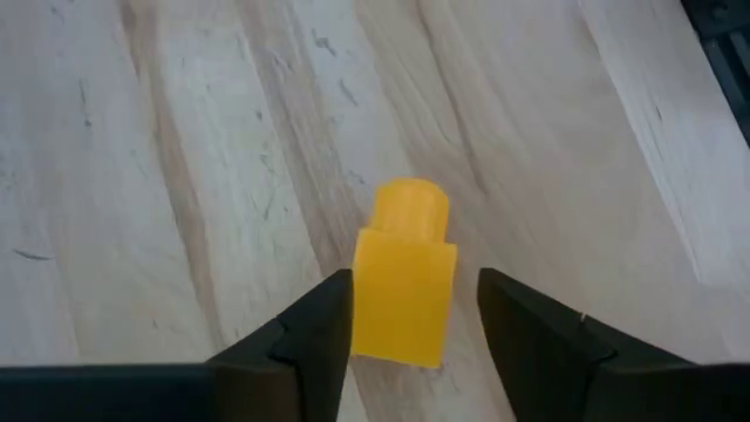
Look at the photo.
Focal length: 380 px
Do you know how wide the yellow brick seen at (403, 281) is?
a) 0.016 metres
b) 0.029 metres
b)
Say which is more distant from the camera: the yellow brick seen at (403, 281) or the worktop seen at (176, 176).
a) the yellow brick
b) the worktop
b)
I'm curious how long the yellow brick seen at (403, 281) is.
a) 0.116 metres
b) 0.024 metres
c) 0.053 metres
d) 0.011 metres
c)
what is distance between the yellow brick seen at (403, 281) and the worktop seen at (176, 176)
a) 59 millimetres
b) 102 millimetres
b)
